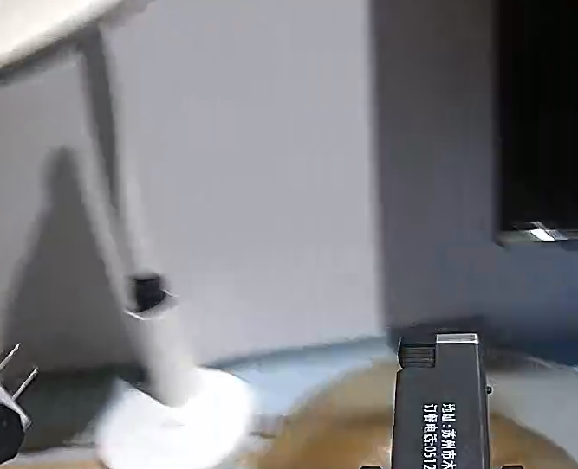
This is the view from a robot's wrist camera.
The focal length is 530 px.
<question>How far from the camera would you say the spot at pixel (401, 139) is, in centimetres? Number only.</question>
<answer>45.6</answer>
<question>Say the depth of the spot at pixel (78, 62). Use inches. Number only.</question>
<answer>18.2</answer>
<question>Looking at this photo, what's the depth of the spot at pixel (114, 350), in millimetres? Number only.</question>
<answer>571</answer>
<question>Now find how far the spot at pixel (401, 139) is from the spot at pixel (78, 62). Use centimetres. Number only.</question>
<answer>31.1</answer>
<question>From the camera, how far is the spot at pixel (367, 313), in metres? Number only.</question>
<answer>0.520</answer>
